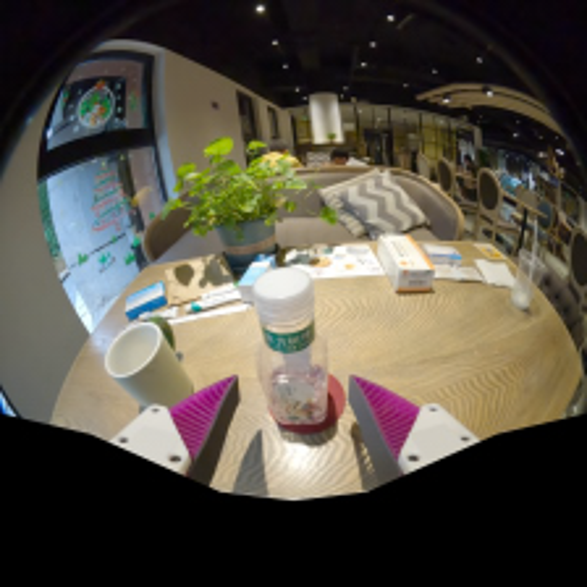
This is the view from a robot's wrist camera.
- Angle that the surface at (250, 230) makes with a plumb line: 5 degrees
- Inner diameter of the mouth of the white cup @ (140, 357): 78 mm
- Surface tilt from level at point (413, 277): 89 degrees
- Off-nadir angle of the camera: 54 degrees
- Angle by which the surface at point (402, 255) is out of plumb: 89 degrees
